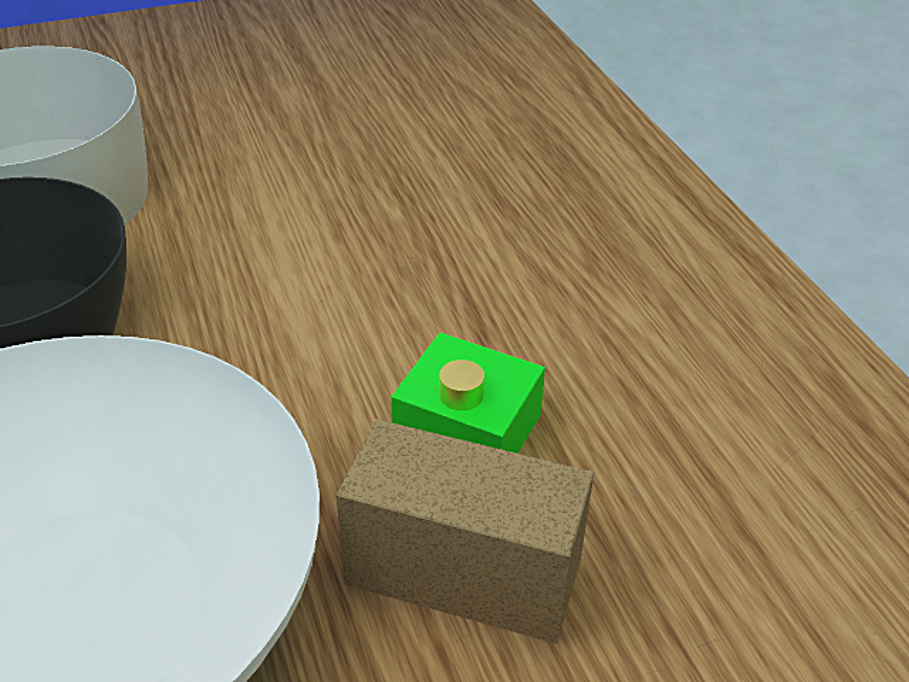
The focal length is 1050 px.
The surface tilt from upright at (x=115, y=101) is 4°.
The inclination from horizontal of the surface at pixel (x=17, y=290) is 1°.
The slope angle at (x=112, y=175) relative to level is 86°.
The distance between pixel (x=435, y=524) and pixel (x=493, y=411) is 4 inches.
